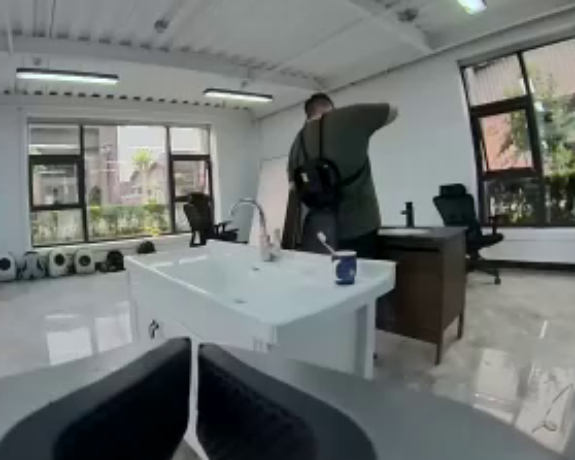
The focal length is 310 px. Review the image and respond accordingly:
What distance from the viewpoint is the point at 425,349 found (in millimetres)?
2010

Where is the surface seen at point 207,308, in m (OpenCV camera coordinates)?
(-0.200, 0.206, 0.780)

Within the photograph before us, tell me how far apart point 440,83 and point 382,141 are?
108.4cm

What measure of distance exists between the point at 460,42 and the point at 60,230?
612.8cm

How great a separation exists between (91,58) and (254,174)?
387.1 cm

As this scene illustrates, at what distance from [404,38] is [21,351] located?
4640 mm

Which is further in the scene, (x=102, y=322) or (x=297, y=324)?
(x=102, y=322)

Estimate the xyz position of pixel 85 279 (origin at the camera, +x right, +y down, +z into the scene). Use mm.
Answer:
(-2684, 746, 3641)

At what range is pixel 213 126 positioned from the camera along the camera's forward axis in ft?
17.730

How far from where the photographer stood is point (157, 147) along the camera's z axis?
4984 mm

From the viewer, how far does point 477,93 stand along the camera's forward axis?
3608 millimetres

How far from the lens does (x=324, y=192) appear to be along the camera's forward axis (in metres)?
1.675

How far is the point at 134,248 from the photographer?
4580 mm

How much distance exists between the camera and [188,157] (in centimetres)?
529.2

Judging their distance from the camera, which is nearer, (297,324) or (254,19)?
(297,324)

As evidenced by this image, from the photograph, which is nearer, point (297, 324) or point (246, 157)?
point (297, 324)

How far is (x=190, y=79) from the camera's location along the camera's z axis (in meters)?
4.019

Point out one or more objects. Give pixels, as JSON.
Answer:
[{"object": "toothbrush handle", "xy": [324, 246]}]
